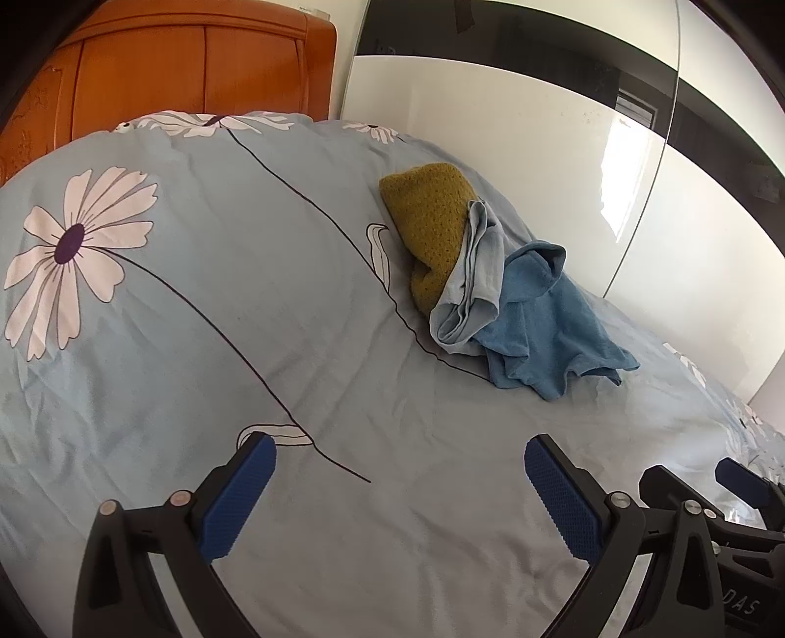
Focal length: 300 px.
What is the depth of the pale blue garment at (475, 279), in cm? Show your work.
Real size ≈ 5.7 cm
Endpoints: (451, 271), (501, 289)
Size in the image = √((501 − 451)² + (289 − 271)²) = 53 px
Distance = focal length × real size / size in the image = 300 × 5.7 / 53 = 32.3 cm
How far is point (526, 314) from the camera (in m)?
0.384
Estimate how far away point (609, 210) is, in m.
0.686
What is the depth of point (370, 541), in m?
0.202
